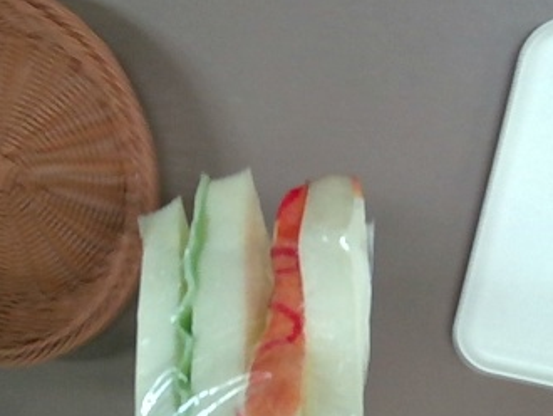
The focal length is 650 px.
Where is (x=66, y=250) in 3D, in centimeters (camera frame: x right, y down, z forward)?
(-16.6, 3.5, 53.8)

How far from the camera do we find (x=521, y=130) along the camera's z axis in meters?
0.456

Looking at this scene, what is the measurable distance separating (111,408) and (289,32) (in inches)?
13.76

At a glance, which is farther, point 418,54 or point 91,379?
point 91,379

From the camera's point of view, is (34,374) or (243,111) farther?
(34,374)

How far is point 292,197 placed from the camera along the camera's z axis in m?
0.135

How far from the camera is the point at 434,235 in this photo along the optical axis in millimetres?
485

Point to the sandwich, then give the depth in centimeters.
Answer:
(255, 405), 11.3 centimeters

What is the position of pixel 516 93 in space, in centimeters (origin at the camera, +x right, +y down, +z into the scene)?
(17.1, -8.2, 45.1)

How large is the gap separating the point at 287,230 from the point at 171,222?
2.9 cm

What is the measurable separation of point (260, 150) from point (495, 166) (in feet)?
0.580

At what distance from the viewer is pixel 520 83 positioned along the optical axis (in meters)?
0.450

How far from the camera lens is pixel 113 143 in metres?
0.514

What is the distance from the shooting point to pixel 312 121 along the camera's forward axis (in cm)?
49.3

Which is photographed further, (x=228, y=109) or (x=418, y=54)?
(x=228, y=109)

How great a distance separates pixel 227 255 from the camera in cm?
13.1

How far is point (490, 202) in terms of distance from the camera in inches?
18.44

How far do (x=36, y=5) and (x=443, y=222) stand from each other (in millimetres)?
325
